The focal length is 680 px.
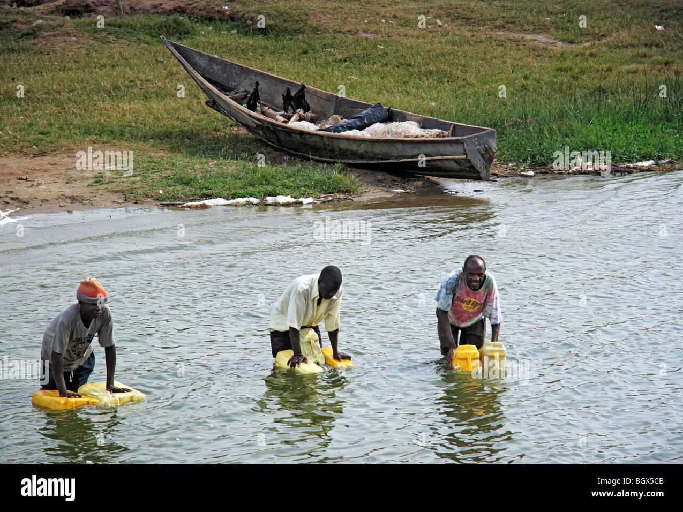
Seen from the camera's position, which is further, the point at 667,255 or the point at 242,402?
the point at 667,255

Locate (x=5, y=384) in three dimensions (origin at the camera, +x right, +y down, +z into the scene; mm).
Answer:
(-2830, 1081, 5730)

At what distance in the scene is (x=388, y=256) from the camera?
9476 millimetres

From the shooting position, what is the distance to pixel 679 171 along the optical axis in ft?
47.2

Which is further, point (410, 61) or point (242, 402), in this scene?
point (410, 61)

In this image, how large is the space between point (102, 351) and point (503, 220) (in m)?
7.05

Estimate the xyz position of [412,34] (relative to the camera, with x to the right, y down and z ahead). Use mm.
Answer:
(2474, -7689, 23591)

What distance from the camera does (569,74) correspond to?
2004cm

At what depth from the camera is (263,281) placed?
8.42 meters

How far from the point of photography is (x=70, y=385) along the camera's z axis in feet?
17.4

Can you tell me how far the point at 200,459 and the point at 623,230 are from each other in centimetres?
825

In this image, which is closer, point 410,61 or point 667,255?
point 667,255

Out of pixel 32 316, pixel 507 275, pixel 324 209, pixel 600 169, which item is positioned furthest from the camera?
pixel 600 169

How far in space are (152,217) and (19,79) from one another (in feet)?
31.9

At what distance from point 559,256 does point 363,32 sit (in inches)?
648

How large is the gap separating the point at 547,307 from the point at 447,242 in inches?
108

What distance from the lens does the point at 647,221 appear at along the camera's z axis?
1110 cm

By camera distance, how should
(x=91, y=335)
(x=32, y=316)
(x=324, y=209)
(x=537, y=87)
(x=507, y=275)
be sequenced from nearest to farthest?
(x=91, y=335) < (x=32, y=316) < (x=507, y=275) < (x=324, y=209) < (x=537, y=87)

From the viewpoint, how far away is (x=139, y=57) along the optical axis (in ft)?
66.8

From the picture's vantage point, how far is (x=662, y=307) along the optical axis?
7433 mm

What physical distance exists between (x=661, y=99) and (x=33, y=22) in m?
20.3

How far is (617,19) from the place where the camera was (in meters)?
26.1
